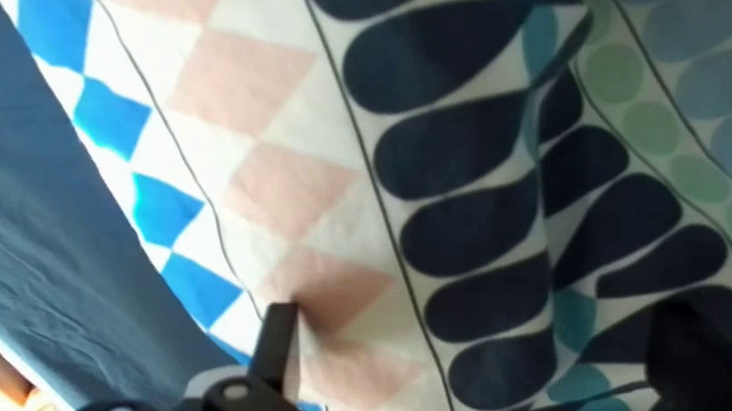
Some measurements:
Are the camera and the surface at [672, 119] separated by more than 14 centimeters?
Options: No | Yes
Yes

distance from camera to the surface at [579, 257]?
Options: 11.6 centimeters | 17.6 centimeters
17.6 centimeters

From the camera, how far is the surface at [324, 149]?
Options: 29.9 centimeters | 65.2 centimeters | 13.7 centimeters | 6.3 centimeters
13.7 centimeters

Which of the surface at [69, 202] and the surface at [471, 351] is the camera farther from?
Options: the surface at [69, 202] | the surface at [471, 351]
the surface at [69, 202]

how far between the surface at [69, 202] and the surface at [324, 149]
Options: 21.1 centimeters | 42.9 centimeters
21.1 centimeters

